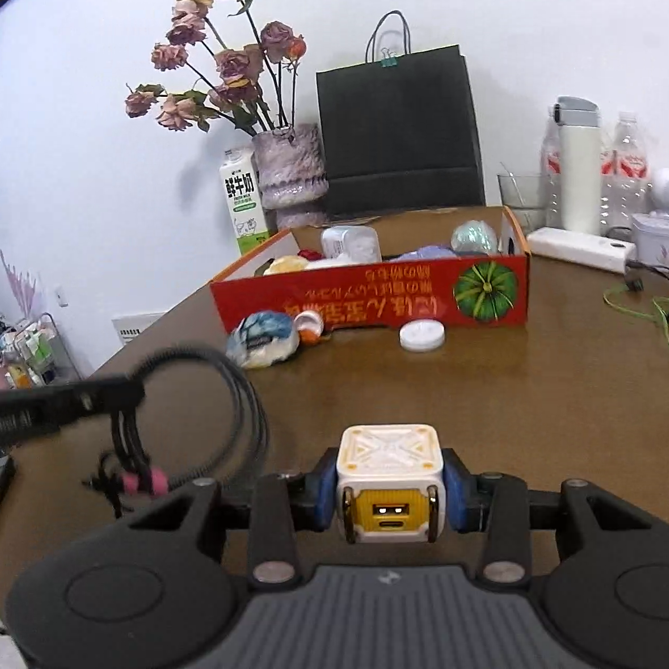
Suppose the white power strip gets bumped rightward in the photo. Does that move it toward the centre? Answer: no
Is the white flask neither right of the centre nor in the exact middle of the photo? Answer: no
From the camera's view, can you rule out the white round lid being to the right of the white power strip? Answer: yes
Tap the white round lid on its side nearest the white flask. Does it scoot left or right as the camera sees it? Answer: left
